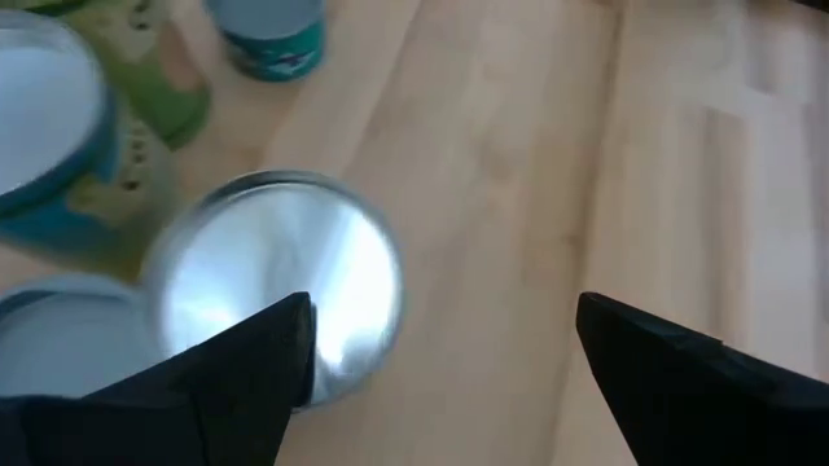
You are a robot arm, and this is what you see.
- From the wrist cam's point of view, where is the silvery-topped can located at x=271, y=291 relative to the gripper's aim, horizontally and vertically? (in inches)
- Left: 1.9 inches, up: 0.2 inches
